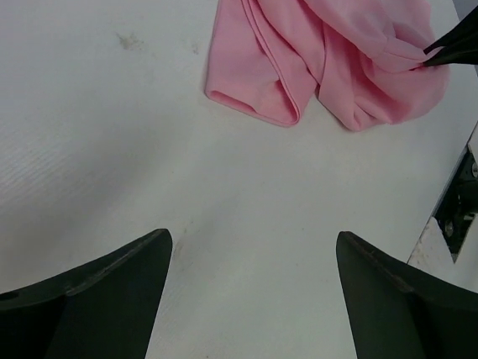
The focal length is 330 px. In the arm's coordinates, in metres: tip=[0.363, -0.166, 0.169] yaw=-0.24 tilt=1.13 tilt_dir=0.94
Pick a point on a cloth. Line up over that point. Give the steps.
Cloth: at (375, 44)
Spot straight below the gripper: (147, 235)
Error right in the picture ≈ 0.182 m
Error up in the picture ≈ 0.186 m
Picture right, in the arm's axes = (cos(yaw), sin(yaw)) = (cos(-0.24), sin(-0.24)) = (0.971, -0.238)
Picture up, in the arm's axes = (-sin(yaw), cos(yaw)) = (0.238, 0.971)
Move = error right · picture right + error up · picture up = 0.182 · (0.971, -0.238) + 0.186 · (0.238, 0.971) = (0.221, 0.137) m
Goal = tip + move = (0.363, -0.166) + (0.221, 0.137) = (0.584, -0.029) m
Distance to move = √(0.221² + 0.137²) = 0.260 m
Lined up before moving (within 0.02 m)? 0.260 ≥ 0.02, so no
